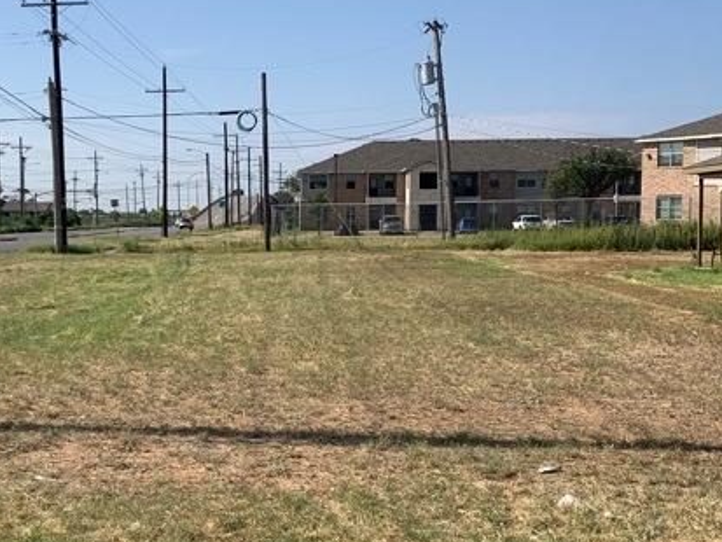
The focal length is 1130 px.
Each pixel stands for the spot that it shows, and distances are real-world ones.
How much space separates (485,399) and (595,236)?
3310cm

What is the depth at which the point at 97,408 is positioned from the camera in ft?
31.0

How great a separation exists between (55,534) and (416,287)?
18840mm

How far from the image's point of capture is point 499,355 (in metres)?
13.1

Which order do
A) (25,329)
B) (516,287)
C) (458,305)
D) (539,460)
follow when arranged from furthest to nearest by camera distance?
(516,287) → (458,305) → (25,329) → (539,460)

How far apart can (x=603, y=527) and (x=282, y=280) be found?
2119cm

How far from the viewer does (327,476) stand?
7.18 m

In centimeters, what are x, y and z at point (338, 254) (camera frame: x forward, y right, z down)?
(4271, -90, -60)

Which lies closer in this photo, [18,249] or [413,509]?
[413,509]

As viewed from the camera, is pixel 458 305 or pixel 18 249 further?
pixel 18 249

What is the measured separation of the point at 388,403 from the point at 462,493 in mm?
3138

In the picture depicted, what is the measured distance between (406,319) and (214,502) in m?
11.1

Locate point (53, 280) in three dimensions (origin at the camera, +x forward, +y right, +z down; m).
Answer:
(27.78, -7.74, 0.24)

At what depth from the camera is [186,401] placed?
994 cm

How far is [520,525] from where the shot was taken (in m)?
6.14

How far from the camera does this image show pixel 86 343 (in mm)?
13998

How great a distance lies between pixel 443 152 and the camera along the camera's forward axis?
57005mm

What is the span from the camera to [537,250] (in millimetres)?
43187

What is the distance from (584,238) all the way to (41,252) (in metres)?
21.4

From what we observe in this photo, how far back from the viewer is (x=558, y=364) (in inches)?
487

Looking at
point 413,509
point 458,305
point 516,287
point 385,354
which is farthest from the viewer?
point 516,287

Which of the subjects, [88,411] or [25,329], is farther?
[25,329]

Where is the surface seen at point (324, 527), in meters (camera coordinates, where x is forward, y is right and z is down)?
(6.01, -0.20, 1.38)
